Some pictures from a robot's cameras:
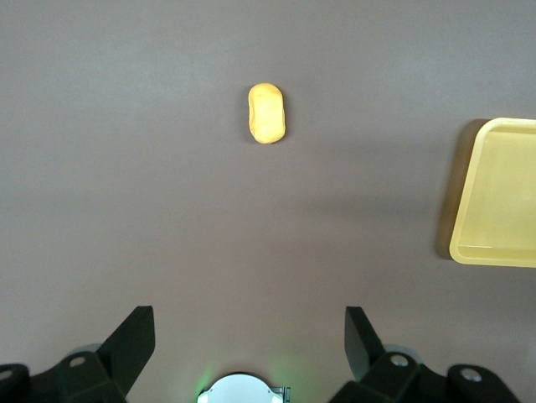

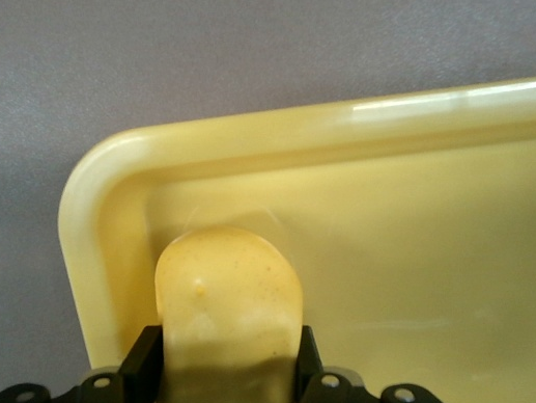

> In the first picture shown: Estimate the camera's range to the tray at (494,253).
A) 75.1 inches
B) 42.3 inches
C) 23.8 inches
C)
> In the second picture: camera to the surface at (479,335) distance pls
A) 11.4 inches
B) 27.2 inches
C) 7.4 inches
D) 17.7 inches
C)
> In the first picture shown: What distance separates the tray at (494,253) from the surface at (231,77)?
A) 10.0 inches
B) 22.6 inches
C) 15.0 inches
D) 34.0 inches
B)
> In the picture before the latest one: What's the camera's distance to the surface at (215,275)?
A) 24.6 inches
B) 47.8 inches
A)
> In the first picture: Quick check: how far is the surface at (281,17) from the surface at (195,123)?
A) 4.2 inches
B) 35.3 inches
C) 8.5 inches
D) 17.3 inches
C)
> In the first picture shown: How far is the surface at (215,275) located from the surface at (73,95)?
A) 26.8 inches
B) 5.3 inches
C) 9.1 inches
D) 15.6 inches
D)
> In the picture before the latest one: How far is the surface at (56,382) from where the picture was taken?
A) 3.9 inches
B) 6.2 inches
A)
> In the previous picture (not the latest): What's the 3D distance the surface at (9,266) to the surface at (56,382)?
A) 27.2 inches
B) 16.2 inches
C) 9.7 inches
A)
